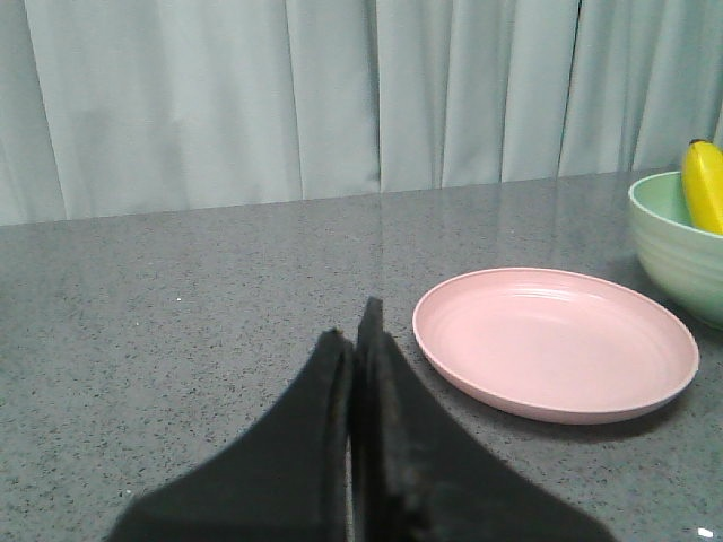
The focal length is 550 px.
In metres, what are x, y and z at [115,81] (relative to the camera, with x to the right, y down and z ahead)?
(-0.310, -0.206, 0.701)

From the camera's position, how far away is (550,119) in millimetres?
833

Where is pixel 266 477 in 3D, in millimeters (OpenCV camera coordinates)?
(-11, 27, 65)

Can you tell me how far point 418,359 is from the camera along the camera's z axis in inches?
16.70

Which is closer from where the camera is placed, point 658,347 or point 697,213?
point 658,347

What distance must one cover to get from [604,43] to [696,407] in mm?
607

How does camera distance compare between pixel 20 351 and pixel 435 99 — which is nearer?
pixel 20 351

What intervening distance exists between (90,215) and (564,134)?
0.698m

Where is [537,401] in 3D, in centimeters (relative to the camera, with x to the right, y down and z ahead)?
(11.6, 10.3, 36.8)

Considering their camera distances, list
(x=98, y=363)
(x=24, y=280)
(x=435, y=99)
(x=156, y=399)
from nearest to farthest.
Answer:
1. (x=156, y=399)
2. (x=98, y=363)
3. (x=24, y=280)
4. (x=435, y=99)

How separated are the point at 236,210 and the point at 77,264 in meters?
0.220

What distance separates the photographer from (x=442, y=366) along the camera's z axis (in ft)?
1.209

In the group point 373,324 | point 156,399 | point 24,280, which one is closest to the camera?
point 373,324

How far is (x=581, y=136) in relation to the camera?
2.813 ft

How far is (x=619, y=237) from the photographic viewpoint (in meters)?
0.631

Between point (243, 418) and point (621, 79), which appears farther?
point (621, 79)

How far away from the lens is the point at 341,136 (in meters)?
0.782

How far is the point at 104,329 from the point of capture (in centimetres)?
48.8

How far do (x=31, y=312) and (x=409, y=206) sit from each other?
462 millimetres

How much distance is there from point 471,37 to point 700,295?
1.602 feet

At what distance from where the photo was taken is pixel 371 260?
600 mm

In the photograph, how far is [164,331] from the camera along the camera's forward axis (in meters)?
0.480

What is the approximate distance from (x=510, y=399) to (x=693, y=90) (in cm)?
75.7
